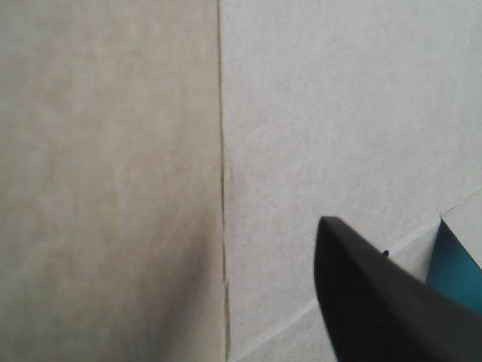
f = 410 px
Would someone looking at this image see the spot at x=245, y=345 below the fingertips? Yes.
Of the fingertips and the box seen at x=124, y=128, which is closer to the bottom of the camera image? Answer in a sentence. The fingertips are nearer the bottom of the camera image than the box seen at x=124, y=128.
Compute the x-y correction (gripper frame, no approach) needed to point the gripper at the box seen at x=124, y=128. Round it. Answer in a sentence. The sideways and vertical offset from the gripper's axis to the box seen at x=124, y=128 is 3cm left and 3cm up.
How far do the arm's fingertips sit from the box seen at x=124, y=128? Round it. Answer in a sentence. From the end effector fingertips to the box seen at x=124, y=128 it is 5cm.
